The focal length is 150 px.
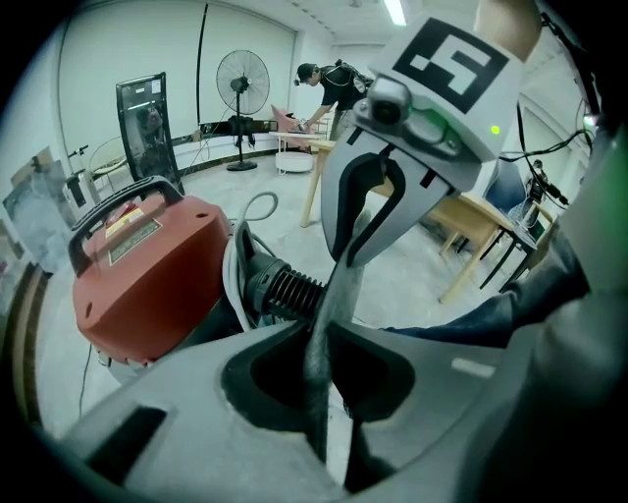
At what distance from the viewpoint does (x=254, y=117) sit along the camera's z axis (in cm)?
190.2

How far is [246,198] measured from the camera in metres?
1.01

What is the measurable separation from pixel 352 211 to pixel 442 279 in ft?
2.72

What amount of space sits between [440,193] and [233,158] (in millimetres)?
2546

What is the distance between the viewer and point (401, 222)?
0.347 feet

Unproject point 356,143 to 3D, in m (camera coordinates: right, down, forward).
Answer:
(0.040, -0.090, 0.112)

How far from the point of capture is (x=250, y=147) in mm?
2029

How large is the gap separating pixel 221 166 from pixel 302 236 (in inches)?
72.56

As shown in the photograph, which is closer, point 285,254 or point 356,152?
point 356,152

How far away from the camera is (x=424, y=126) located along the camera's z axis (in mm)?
72

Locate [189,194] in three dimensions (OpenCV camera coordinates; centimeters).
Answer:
(-105.5, -45.5, 103.3)

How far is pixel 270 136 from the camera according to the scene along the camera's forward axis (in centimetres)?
219.5

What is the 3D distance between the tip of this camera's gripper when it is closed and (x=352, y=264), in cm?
5.0

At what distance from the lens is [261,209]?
912 mm

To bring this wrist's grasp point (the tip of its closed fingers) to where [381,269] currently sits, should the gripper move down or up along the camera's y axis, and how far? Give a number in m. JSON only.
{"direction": "down", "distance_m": 0.054}

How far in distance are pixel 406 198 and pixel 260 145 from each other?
2804 mm

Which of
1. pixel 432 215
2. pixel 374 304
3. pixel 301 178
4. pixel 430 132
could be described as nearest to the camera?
pixel 430 132

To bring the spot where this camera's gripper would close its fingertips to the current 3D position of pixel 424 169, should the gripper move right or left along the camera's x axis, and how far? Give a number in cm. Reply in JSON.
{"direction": "right", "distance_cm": 7.8}

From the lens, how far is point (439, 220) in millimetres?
398

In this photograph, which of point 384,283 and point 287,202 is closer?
point 384,283

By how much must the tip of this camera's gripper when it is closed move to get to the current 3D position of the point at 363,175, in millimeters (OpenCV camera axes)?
(46, -127, 30)

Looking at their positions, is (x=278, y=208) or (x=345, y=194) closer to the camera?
(x=345, y=194)

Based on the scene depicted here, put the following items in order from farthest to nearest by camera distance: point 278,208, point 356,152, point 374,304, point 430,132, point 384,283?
point 278,208, point 384,283, point 374,304, point 356,152, point 430,132

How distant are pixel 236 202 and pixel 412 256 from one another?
3.837 feet

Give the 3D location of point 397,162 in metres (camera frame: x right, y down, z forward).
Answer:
(0.069, -0.067, 0.100)

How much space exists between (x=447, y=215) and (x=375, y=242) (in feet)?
1.50

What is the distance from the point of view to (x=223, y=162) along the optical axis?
1787 mm
